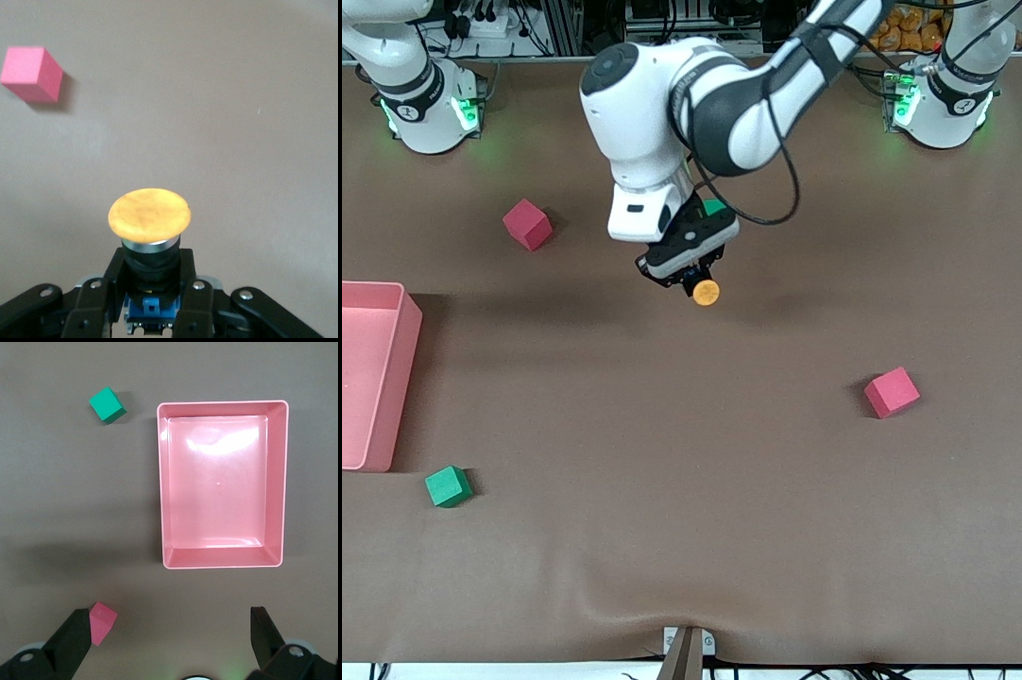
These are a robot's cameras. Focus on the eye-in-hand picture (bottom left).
pixel (318, 507) camera range: 23.9 inches
sensor-to-pixel (134, 441) distance: 24.2 inches
point-to-point distance pixel (22, 639)–the pink tray near (164, 482): 22.3 inches
range to the pink tray near (164, 482): 22.2 inches
pixel (22, 639) observed depth: 28.8 inches
pixel (292, 630) depth: 26.3 inches
